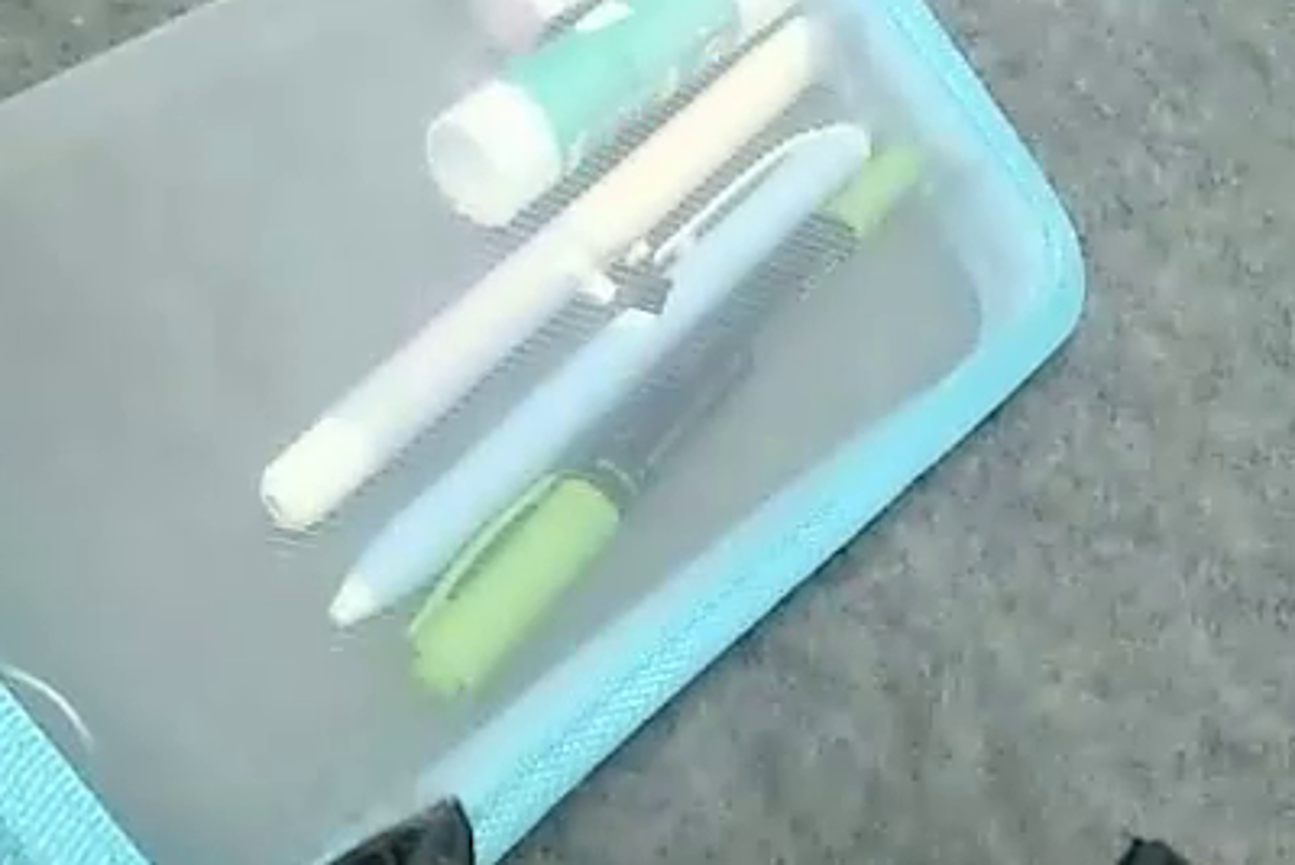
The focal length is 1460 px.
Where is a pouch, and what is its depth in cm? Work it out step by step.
Position in the image: (186, 464)
Opposite edges: (161, 29), (533, 824)
Apparent size = √((533 − 161)² + (824 − 29)²) = 878 px
True size ≈ 14.0 cm
Depth = focal length × true size ÷ apparent size = 1460 × 14.0 ÷ 878 = 23.3 cm
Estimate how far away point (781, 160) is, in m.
0.28
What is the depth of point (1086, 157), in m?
0.31
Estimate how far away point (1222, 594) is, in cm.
29.0
